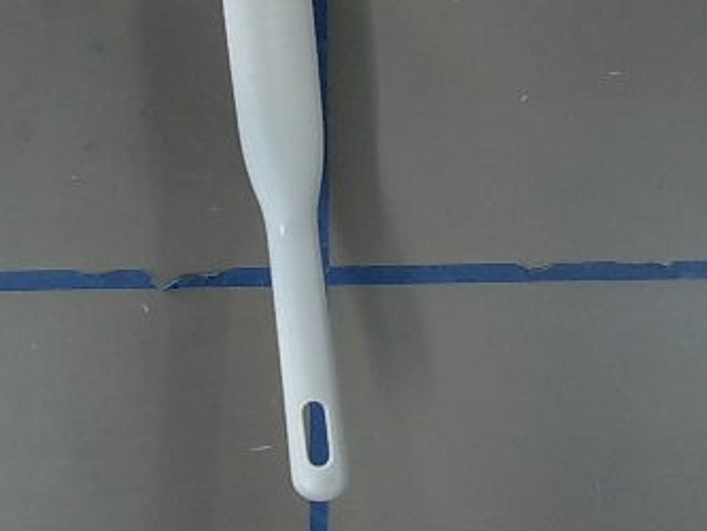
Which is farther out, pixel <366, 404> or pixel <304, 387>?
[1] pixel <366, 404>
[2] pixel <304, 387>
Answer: 1
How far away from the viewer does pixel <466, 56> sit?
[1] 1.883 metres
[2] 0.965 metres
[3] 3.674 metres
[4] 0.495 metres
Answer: 4
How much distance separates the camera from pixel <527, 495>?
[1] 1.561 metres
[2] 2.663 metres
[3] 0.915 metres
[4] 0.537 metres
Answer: 4
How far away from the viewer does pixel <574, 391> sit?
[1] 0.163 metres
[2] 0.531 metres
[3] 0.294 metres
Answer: 2
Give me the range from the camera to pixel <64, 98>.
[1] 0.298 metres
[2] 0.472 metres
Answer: 2
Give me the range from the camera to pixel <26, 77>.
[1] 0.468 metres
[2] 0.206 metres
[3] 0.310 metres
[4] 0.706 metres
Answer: 1
